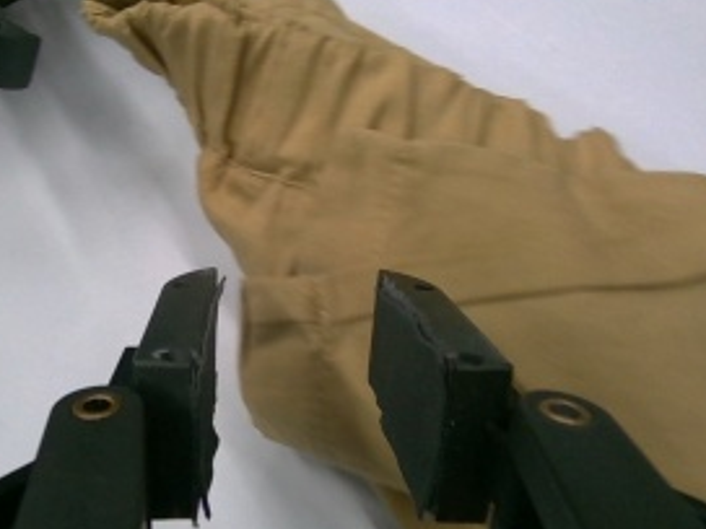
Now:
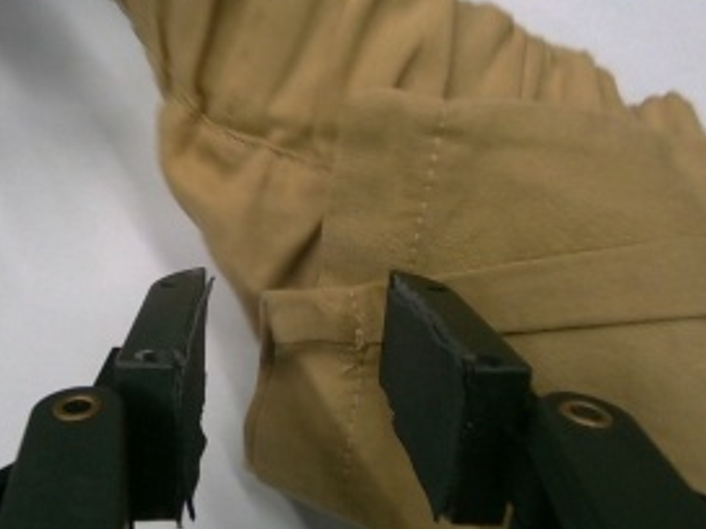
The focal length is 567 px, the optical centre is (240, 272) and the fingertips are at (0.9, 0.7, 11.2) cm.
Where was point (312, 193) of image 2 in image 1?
[312, 213]
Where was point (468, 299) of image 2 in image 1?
[451, 296]
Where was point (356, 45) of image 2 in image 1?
[340, 102]
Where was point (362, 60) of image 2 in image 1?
[345, 113]
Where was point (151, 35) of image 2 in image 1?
[191, 102]
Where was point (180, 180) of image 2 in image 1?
[214, 209]
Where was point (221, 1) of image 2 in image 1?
[241, 75]
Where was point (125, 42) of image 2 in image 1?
[171, 108]
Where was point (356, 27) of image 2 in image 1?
[340, 89]
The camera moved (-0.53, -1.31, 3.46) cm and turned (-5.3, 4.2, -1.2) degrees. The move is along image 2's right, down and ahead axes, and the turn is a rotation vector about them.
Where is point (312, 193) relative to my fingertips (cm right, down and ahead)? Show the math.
Same point in image 1: (312, 213)
Lens distortion: small
Without the rotation = (312, 213) rotated by (5.3, -4.2, 1.2) degrees = (273, 161)
Parallax in x = 273 - 312 = -39 px
Pixels from centre = 273 - 240 = 33 px
Depth = (focal length * move right - pixels from centre * move ahead) / parallax = (567 * (-0.53) - 33 * 3.46) / (-39) = (-300.51 - 114.18) / (-39) = -414.69 / (-39) = 10.6 cm
Right of the camera = (x - centre x) * depth / focal length = (312 - 240) * 10.6 / 567 = 1.3 cm
Down from the camera = (y - centre y) * depth / focal length = (193 - 272) * 10.6 / 567 = -1.5 cm
Offset = (right, down, depth) - fingertips = (1.3, -1.5, 10.6) - (0.9, 0.7, 11.2) = (0.4, -2.2, -0.6) cm
If I closed now, would that point be between the fingertips? no
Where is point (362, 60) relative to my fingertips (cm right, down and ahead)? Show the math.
Same point in image 1: (345, 113)
Lens distortion: small
Without the rotation = (345, 113) rotated by (5.3, -4.2, 1.2) degrees = (309, 59)
Parallax in x = 309 - 362 = -53 px
Pixels from centre = 309 - 240 = 69 px
Depth = (focal length * move right - pixels from centre * move ahead) / parallax = (567 * (-0.53) - 69 * 3.46) / (-53) = (-300.51 - 238.74) / (-53) = -539.25 / (-53) = 10.2 cm
Right of the camera = (x - centre x) * depth / focal length = (362 - 240) * 10.2 / 567 = 2.2 cm
Down from the camera = (y - centre y) * depth / focal length = (60 - 272) * 10.2 / 567 = -3.8 cm
Offset = (right, down, depth) - fingertips = (2.2, -3.8, 10.2) - (0.9, 0.7, 11.2) = (1.3, -4.5, -1.0) cm
If I closed now, would that point be between the fingertips? no
